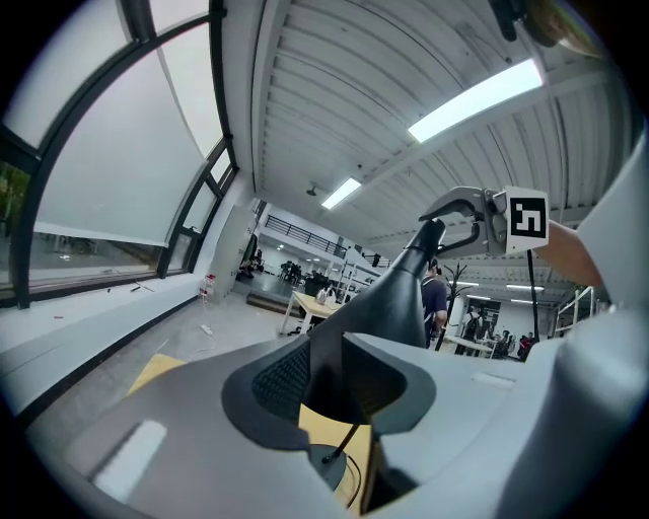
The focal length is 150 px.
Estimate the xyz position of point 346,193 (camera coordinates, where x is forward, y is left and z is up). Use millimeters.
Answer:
(2280, -364, 1042)

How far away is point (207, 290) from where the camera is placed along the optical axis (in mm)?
2192

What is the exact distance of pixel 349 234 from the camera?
4.350m

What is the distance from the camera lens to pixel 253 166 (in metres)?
2.511

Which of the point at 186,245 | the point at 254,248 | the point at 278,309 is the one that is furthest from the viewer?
the point at 254,248

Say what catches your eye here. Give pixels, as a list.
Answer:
- joint [350,379]

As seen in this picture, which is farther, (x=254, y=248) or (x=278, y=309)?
(x=254, y=248)

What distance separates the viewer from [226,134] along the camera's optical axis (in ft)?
5.185

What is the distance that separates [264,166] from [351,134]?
1.987 meters

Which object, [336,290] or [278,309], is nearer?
[278,309]

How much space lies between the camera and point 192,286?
1.900 m

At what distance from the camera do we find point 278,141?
2.006m

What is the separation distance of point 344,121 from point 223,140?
165.3cm

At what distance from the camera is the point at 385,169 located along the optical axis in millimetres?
1777

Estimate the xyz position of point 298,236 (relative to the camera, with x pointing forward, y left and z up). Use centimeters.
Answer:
(468.5, 75.6, 70.8)

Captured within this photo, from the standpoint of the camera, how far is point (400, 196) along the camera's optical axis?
2.358 m

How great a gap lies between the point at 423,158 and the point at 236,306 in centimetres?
379.5

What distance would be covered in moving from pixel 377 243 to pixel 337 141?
9.961 feet
